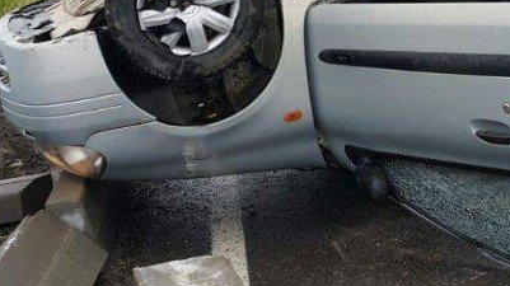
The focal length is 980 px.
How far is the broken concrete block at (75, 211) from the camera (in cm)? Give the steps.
Edge pixels: (45, 208), (110, 227)
True span ≈ 26.0 cm
Span in pixels = √((110 − 45)² + (227 − 208)²) = 68 px
Distance = focal length × true span / span in pixels = 980 × 26.0 / 68 = 374.7 cm
